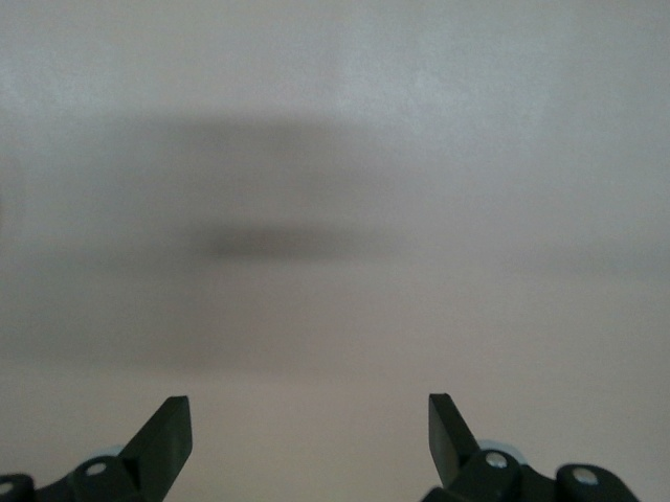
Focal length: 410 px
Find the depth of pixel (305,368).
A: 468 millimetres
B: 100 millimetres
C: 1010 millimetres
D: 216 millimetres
A

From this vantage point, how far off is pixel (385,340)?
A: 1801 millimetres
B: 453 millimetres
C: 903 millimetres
B

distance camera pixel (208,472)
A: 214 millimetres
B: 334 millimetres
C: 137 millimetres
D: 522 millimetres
D

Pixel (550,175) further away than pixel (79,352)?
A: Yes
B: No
B

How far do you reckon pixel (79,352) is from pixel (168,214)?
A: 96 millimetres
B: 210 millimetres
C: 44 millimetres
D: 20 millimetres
B

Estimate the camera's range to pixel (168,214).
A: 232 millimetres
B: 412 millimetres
B

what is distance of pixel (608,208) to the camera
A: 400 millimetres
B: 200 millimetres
A

